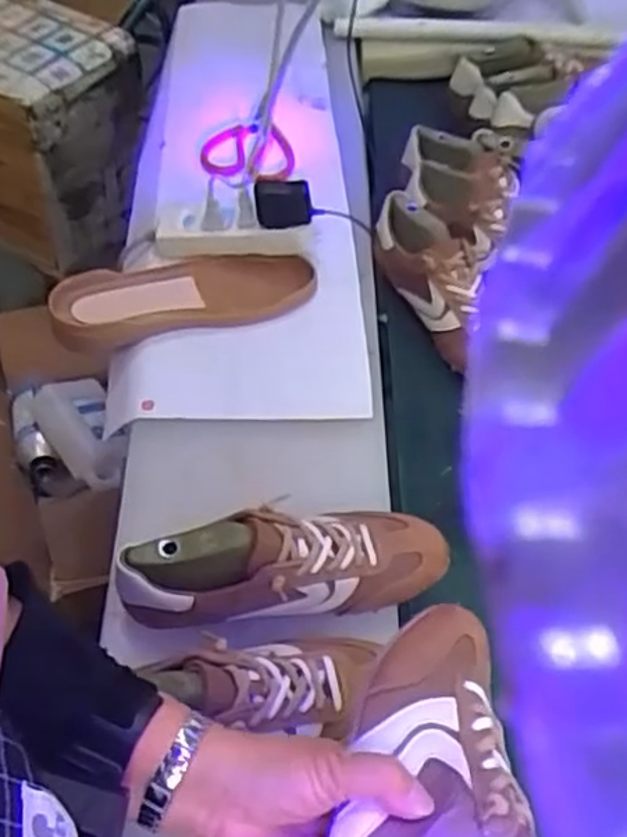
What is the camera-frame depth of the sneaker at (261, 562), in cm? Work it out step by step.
Edge pixels: (114, 577), (448, 549)
Physical size parallel to the image plane ≈ 26.4 cm
Size in the image = √((448 - 114)² + (577 - 549)²) = 335 px
Focal length ≈ 820 px
Depth = focal length · physical size / size in the image = 820 · 26.4 / 335 = 64.6 cm
